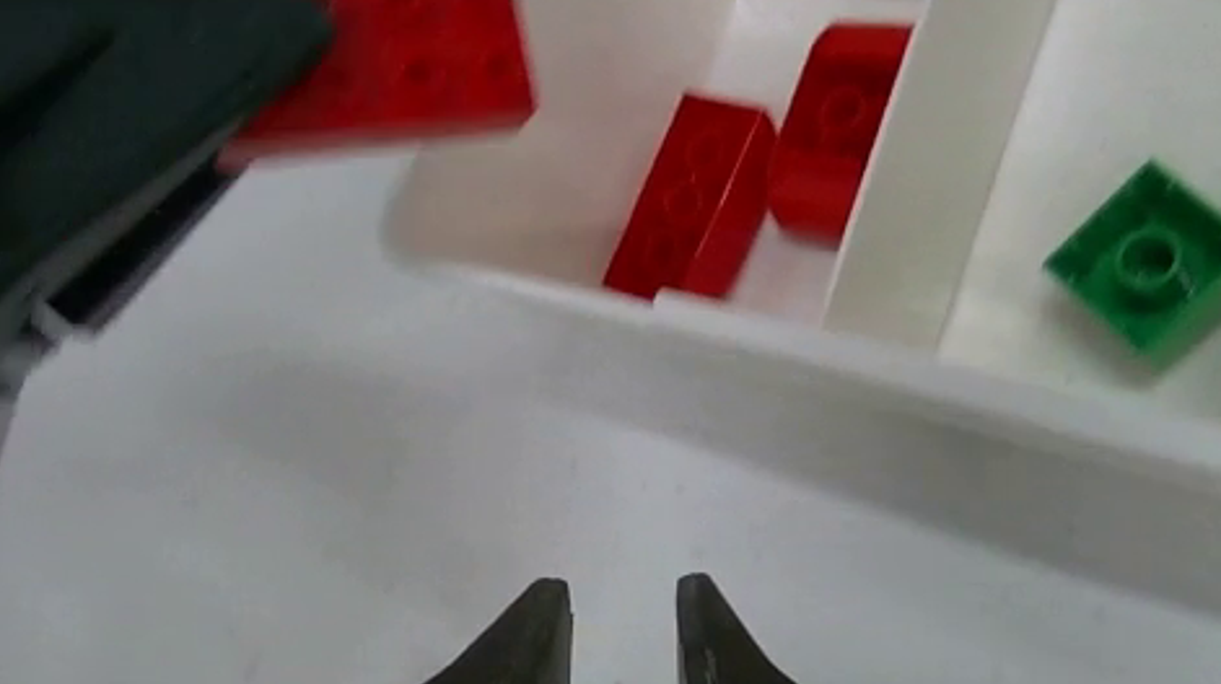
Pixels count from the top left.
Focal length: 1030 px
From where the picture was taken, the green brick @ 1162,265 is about 22.6 cm away.
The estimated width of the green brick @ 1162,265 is 3.6 cm.
